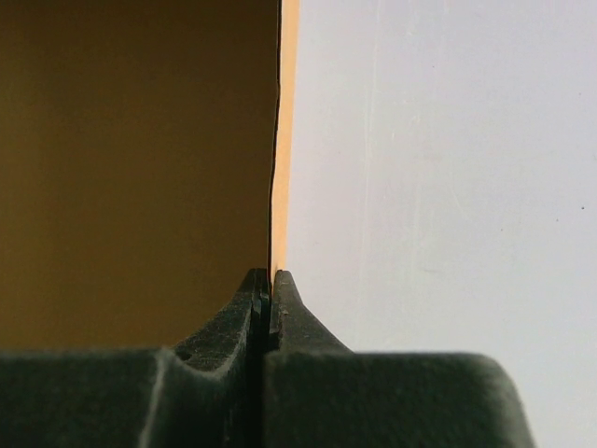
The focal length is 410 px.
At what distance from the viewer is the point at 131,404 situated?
3.0cm

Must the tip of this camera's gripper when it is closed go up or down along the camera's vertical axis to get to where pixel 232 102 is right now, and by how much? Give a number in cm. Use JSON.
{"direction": "up", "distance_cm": 7.7}

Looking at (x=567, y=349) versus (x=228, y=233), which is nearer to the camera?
(x=228, y=233)

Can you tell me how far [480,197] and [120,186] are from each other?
0.398 m

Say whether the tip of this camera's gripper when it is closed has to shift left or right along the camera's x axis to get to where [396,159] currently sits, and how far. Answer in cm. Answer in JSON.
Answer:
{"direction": "right", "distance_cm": 12.3}

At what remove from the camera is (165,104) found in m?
0.190

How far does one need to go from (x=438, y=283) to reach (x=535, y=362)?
0.137 m

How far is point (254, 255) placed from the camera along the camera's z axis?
0.620 ft

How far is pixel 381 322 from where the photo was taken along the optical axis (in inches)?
19.18

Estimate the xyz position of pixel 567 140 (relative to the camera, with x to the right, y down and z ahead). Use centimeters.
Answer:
(28.6, -8.9, 43.5)

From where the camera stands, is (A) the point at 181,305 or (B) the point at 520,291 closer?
(A) the point at 181,305

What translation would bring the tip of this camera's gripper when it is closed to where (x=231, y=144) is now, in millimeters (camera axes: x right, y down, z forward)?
(-22, -57, 41)

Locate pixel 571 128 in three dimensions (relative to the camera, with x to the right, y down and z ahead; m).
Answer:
(0.289, -0.101, 0.434)

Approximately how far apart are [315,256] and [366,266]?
62 mm

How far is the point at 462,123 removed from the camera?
0.461 metres

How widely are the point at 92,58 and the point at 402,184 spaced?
1.182 ft

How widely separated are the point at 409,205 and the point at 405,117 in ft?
0.335

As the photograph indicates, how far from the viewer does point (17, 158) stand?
192 millimetres

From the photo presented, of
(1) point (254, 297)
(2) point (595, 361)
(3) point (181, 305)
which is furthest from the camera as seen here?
(2) point (595, 361)

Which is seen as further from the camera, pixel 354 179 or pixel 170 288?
pixel 354 179

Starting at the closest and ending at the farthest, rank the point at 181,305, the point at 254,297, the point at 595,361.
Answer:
the point at 254,297 < the point at 181,305 < the point at 595,361

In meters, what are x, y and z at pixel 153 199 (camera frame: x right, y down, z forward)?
(-0.069, -0.012, 0.191)

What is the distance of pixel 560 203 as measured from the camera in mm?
442

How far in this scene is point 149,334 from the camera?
189 mm

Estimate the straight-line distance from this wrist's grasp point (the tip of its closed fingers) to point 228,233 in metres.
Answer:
0.050

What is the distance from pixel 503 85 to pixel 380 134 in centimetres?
14.1

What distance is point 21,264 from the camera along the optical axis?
192mm
